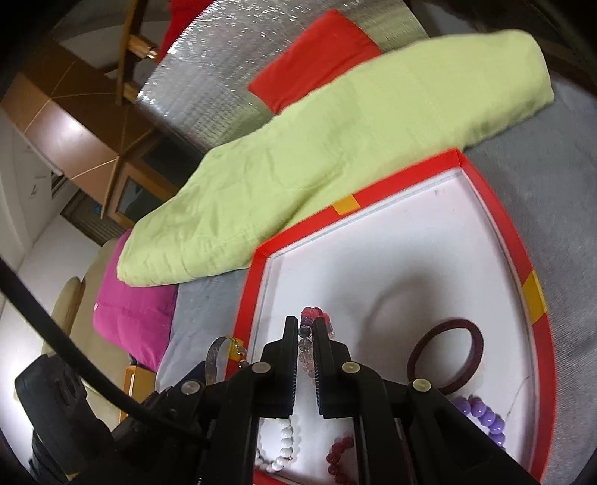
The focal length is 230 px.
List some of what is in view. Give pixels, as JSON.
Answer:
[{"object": "maroon ring", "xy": [447, 358]}]

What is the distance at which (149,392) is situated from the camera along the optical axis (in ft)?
1.29

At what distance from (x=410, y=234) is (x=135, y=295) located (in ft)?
1.91

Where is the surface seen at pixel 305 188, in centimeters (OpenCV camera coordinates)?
(0.4, -8.5, 25.5)

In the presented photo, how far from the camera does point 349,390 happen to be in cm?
7.1

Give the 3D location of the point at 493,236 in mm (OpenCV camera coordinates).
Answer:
(137, -19, 122)

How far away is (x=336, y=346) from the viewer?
0.318 ft

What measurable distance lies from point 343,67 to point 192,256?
23.56 inches

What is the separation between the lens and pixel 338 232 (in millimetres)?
238

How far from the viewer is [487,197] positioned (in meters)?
0.12

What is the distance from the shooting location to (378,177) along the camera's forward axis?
211mm

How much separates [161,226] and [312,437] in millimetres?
450

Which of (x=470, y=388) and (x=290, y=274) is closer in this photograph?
(x=470, y=388)

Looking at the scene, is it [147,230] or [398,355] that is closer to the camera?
[398,355]

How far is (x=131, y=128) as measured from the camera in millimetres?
625

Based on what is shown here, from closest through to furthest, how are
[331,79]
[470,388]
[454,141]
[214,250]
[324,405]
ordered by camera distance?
[324,405], [470,388], [454,141], [214,250], [331,79]

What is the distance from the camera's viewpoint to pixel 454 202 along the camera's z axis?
15.6 centimetres

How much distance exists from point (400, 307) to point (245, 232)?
0.713 feet
